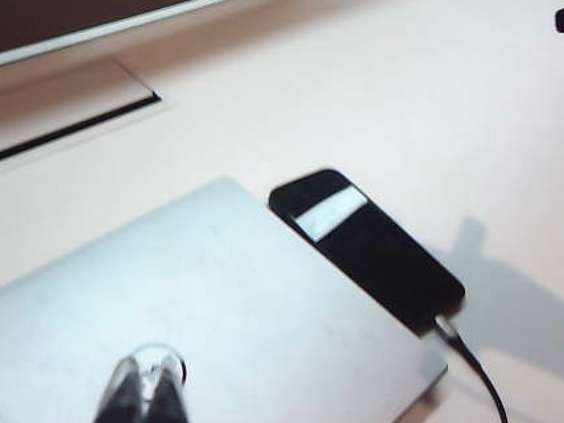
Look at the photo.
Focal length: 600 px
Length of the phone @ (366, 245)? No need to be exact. Roughly 16 centimetres
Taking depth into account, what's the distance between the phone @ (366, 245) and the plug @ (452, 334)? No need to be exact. Roughly 9 centimetres
